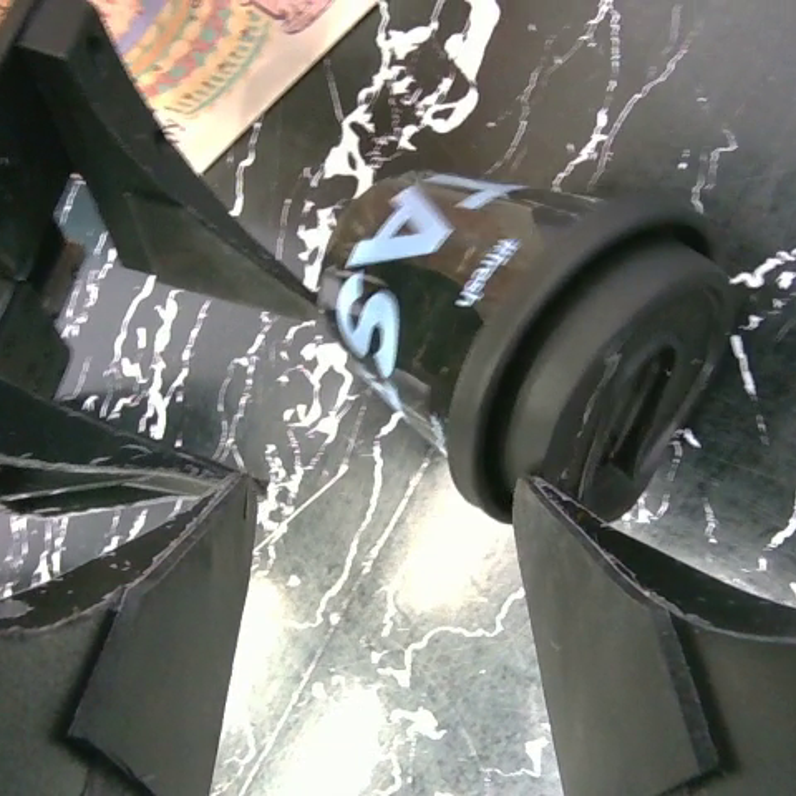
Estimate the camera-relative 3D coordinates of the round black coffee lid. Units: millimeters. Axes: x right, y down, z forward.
(41, -9, 129)

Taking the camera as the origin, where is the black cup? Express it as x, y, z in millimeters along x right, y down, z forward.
(32, -15, 134)

